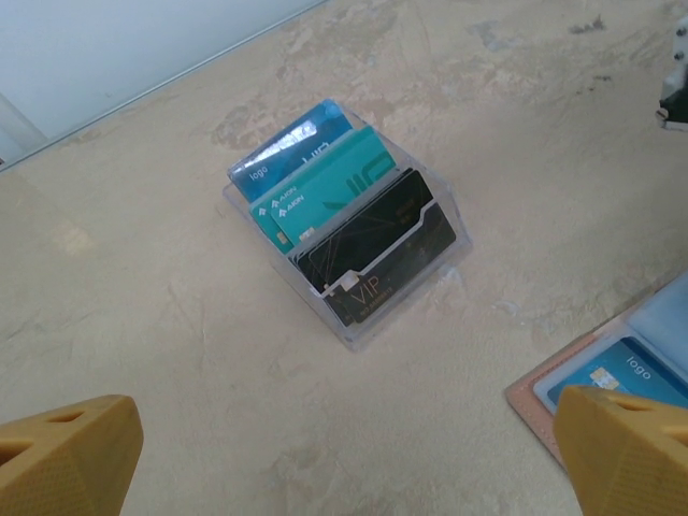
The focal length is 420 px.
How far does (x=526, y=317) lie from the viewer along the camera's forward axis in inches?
9.50

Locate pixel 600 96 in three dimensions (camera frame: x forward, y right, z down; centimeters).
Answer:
(32.3, 20.3, -12.4)

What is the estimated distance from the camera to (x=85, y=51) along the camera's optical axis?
1.718ft

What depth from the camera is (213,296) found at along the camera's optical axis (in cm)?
30.4

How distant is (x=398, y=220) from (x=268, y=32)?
1.253ft

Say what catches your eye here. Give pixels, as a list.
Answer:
- clear plastic rack (350,268)

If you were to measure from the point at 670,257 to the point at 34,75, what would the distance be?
0.675m

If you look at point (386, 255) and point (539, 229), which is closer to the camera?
point (386, 255)

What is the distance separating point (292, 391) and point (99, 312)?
178mm

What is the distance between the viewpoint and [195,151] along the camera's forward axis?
1.344 feet

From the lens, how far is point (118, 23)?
20.46 inches

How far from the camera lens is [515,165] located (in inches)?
12.02

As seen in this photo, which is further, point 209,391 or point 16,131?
point 16,131

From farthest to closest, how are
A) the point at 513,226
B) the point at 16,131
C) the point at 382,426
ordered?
the point at 16,131 > the point at 513,226 > the point at 382,426

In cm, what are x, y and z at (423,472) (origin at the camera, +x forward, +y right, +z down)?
(21.0, 4.2, 11.0)

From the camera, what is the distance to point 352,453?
0.223m

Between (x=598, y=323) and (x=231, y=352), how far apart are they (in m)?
0.220

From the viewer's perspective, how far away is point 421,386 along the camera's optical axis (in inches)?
9.20
